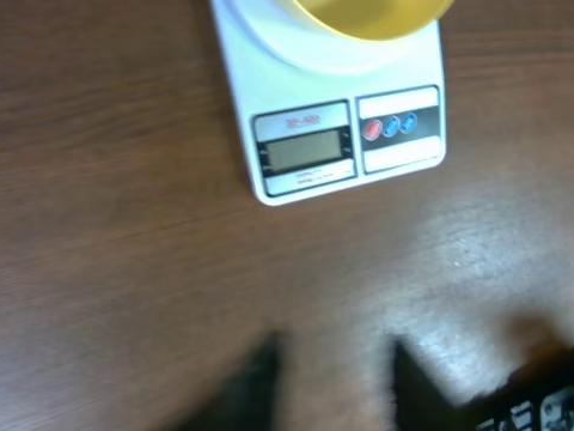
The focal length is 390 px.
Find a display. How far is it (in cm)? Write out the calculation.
Location: (305, 150)
Edges: (269, 158), (339, 143)
Size in the image = √((339 − 269)² + (158 − 143)²) = 72 px
Actual size ≈ 5.0 cm
Depth = focal length × actual size ÷ size in the image = 390 × 5.0 ÷ 72 = 27.1 cm
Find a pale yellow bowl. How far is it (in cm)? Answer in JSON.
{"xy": [368, 19], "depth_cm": 23.6}
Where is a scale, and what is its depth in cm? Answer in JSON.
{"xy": [339, 96], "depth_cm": 26.3}
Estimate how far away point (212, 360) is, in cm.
28.8
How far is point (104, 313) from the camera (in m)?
0.26
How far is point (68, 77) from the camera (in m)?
0.23
